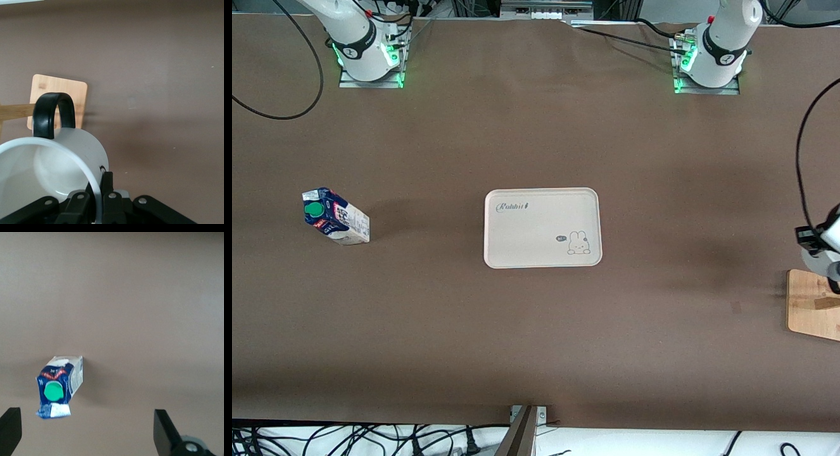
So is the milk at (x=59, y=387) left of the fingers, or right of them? left
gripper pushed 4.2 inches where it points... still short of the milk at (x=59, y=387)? Yes
